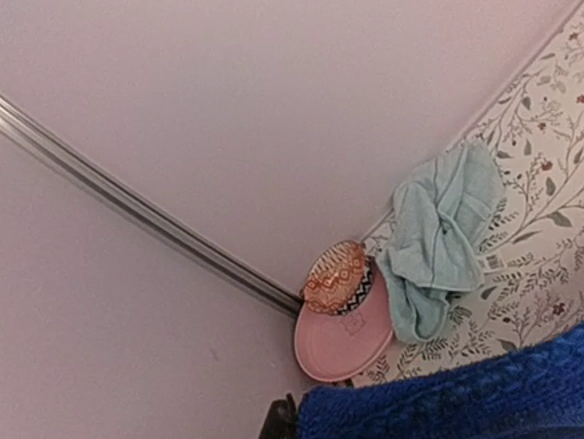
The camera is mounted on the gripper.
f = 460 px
Depth reading at the spot at column 546, row 202?
A: 51 cm
B: 92 cm
C: 28 cm
Answer: A
Using depth, how far is the spot at column 403, row 363 from the spot at column 546, row 202?
A: 18 cm
B: 41 cm
C: 27 cm
D: 62 cm
Answer: C
depth of the spot at column 403, row 363
A: 110 cm
B: 55 cm
C: 221 cm
Answer: B
